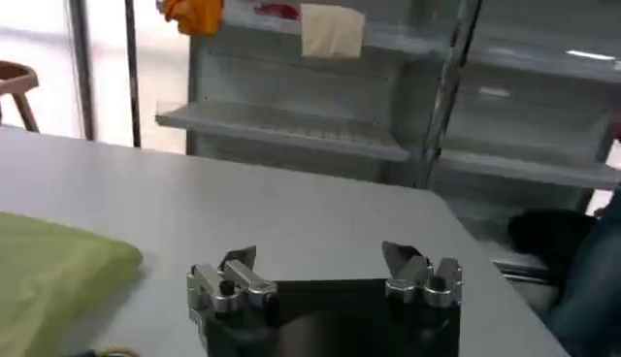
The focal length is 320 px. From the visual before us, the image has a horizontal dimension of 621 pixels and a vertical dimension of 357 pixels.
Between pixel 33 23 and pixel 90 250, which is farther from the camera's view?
pixel 33 23

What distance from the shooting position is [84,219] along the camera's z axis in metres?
0.364

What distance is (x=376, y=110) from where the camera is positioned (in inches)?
56.92

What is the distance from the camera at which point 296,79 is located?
1.413m

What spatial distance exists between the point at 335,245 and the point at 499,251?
1222 mm

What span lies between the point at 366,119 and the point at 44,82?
1758 millimetres

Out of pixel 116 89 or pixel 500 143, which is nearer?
pixel 500 143

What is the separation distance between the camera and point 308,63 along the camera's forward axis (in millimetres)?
1386

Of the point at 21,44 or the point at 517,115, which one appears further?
the point at 21,44

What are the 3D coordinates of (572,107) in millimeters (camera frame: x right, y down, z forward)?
(1137, -341, 1398)

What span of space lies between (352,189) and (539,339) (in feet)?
1.105

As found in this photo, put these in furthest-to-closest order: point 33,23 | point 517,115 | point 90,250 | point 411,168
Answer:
1. point 33,23
2. point 517,115
3. point 411,168
4. point 90,250

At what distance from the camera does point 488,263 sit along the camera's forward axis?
0.402 meters

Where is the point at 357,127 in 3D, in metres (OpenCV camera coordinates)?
(0.183, -0.242, 1.368)

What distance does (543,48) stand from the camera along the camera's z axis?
4.098 feet

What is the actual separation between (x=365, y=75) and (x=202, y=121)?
2.354 feet

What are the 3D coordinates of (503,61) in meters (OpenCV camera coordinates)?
(0.614, -0.400, 1.035)

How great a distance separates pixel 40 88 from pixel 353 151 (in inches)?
71.22

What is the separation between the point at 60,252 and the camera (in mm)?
292

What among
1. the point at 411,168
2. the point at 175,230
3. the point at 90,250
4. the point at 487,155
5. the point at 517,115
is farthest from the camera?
the point at 517,115

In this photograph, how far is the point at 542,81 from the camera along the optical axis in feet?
4.467

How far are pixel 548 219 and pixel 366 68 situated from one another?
3.353 ft

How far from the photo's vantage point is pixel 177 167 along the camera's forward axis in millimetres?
551
